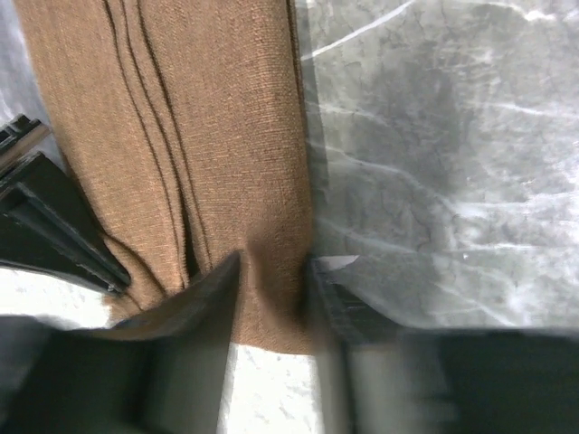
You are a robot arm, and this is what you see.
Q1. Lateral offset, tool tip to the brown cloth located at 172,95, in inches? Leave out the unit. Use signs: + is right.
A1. -1.9

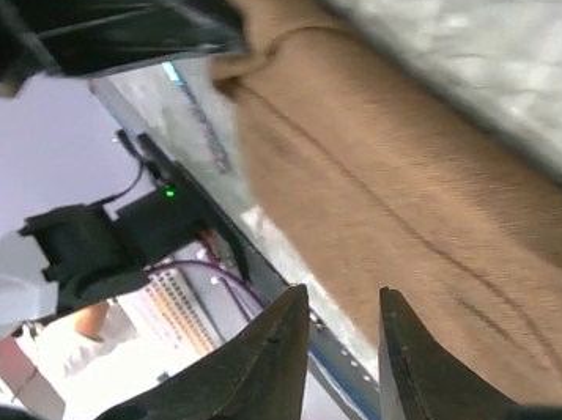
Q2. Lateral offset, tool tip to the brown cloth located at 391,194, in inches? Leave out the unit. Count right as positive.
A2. 0.6

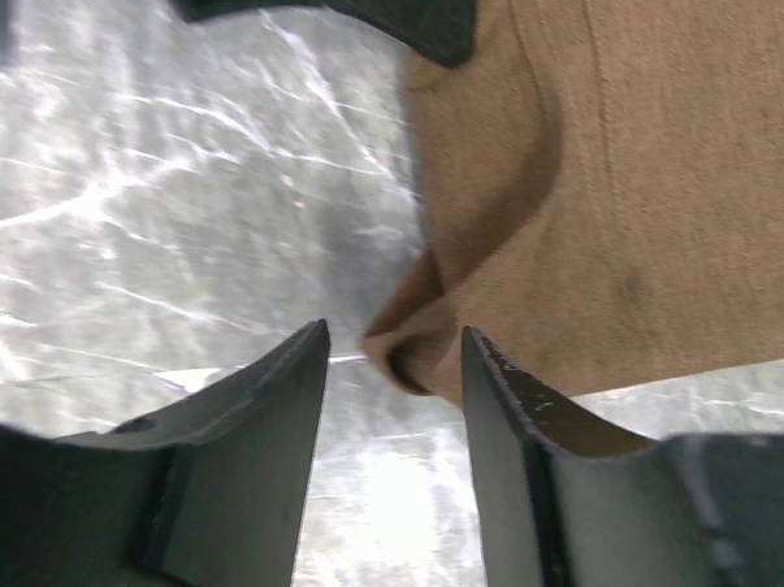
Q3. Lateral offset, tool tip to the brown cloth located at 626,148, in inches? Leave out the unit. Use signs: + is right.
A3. 3.6

